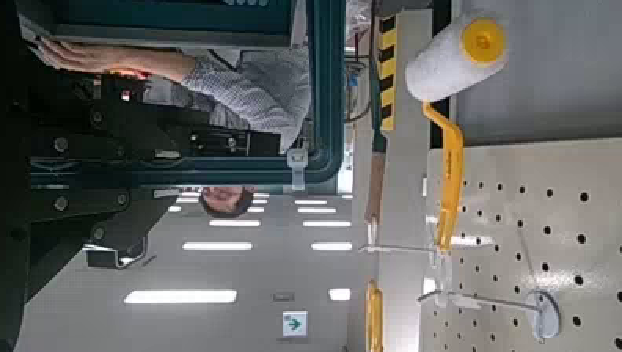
Find a person and give the pixel. Not visible? Then just say "unknown". <248, 88>
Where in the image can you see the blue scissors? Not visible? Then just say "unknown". unknown
